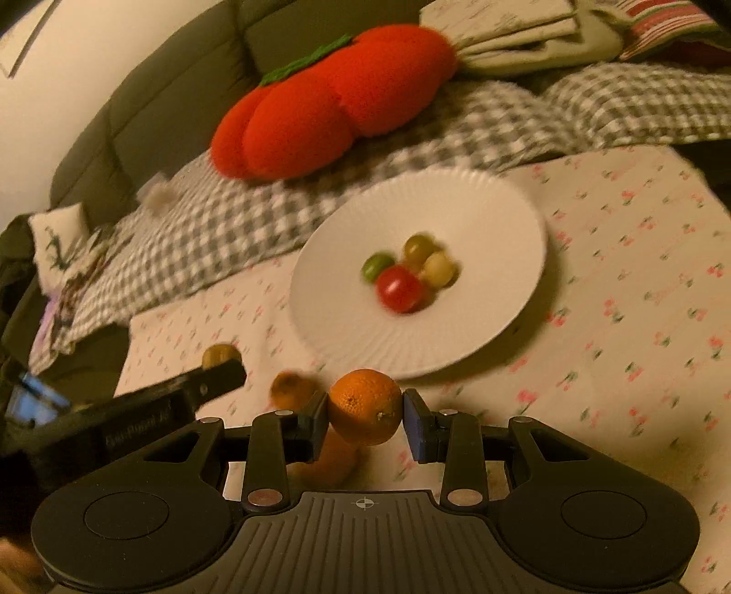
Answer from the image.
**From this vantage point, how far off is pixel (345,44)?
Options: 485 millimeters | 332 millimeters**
332 millimeters

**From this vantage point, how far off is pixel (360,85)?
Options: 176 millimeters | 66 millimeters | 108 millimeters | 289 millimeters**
289 millimeters

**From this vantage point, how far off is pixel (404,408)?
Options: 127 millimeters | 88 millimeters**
127 millimeters

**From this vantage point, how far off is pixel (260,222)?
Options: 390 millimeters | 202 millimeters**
390 millimeters

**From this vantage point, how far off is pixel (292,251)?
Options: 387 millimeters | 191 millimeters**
387 millimeters

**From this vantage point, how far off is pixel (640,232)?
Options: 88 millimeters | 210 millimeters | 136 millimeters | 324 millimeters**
210 millimeters

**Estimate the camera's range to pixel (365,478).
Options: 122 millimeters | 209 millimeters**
209 millimeters

